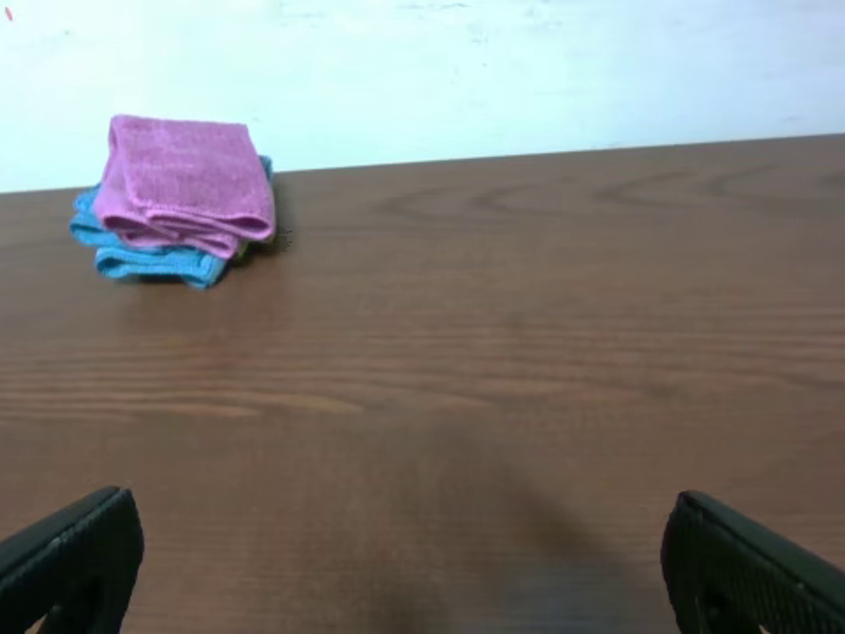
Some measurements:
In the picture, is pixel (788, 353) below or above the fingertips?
Above
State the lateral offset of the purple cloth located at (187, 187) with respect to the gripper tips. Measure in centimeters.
Left by 15.0 cm
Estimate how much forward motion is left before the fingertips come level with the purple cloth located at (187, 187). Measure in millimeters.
Approximately 336 mm
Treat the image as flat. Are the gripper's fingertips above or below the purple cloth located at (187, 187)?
Below
